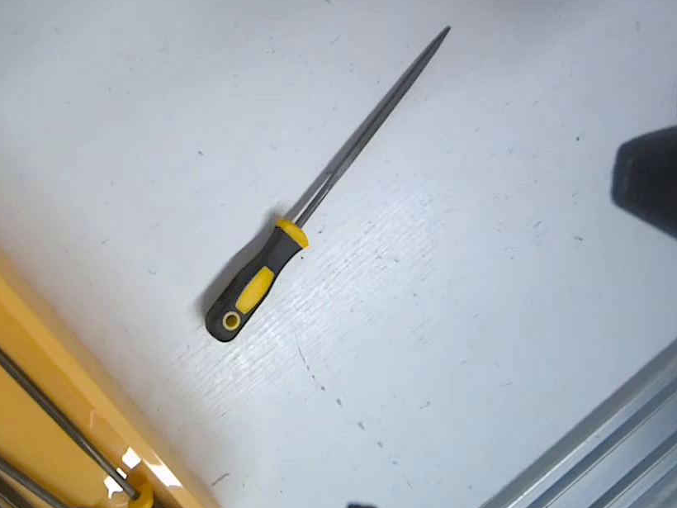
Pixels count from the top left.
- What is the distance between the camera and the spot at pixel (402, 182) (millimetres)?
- Roughly 288 mm.
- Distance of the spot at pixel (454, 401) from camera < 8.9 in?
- no
